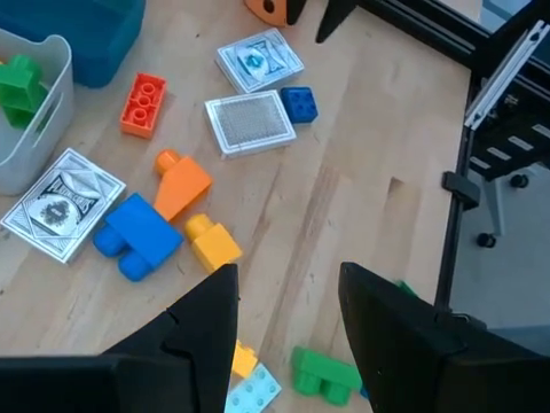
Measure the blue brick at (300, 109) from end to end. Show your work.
Real size ≈ 4.3 cm
Opposite edges: (294, 88), (305, 122)
Apparent size = √((305 − 294)² + (122 − 88)²) = 36 px
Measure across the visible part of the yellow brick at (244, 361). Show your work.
Real size ≈ 2.4 cm
Opposite edges: (242, 376), (247, 348)
Apparent size = √((247 − 242)² + (376 − 348)²) = 28 px
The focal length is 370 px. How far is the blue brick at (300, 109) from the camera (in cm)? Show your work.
Depth = focal length × real size ÷ apparent size = 370 × 4.3 ÷ 36 = 44.2 cm
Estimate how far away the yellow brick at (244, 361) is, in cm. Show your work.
Depth = focal length × real size ÷ apparent size = 370 × 2.4 ÷ 28 = 31.7 cm
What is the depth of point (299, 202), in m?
0.423
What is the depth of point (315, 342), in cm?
38.1
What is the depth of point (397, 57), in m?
0.541
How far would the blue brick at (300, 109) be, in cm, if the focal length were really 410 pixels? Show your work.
Depth = focal length × real size ÷ apparent size = 410 × 4.3 ÷ 36 = 49.0 cm
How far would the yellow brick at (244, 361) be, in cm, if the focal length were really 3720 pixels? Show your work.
Depth = focal length × real size ÷ apparent size = 3720 × 2.4 ÷ 28 = 318.9 cm
